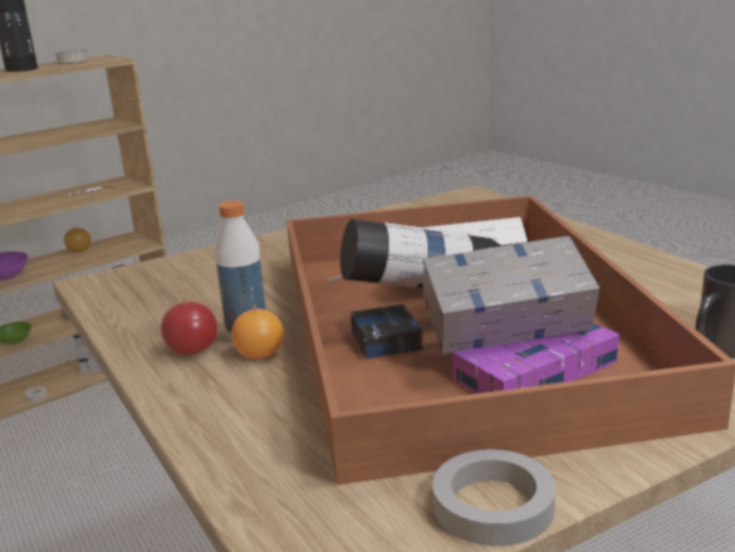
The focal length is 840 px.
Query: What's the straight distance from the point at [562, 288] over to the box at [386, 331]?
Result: roughly 22.4 centimetres
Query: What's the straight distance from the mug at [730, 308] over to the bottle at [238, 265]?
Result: roughly 58.6 centimetres
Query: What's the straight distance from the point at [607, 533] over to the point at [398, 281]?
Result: roughly 112.0 centimetres
